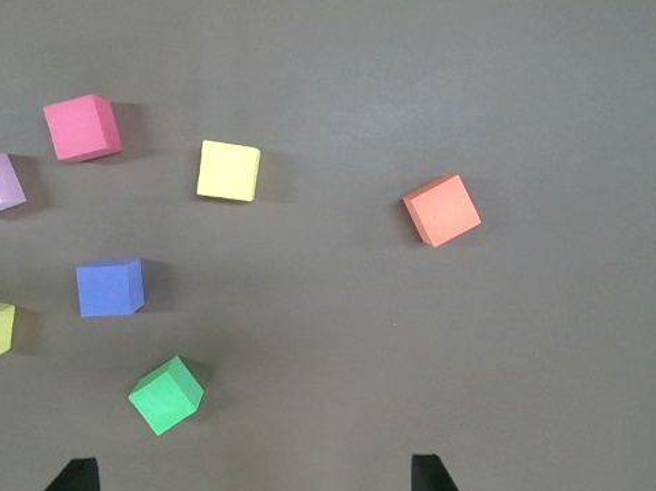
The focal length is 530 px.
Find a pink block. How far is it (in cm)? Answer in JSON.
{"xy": [82, 123], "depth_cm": 58.5}
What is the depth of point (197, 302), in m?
0.678
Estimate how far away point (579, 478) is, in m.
0.713
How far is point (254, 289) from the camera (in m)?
0.675
